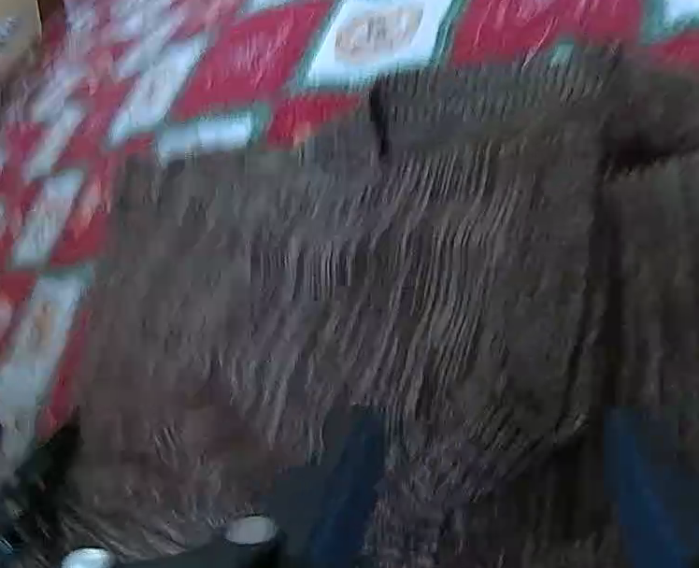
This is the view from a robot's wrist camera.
Checking the surface at (264, 479) against the surface at (362, 195), the one with less depth is the surface at (264, 479).
The depth of the surface at (696, 9) is 18 centimeters.
For the surface at (12, 261) versus the surface at (288, 41), the deeper object is the surface at (12, 261).
The estimated depth of the surface at (604, 479) from the camera is 12 centimeters.
The surface at (696, 9) lies at a distance from the surface at (12, 261) of about 49 centimeters.
The distance between the lens and the surface at (289, 348) is 20 centimeters.
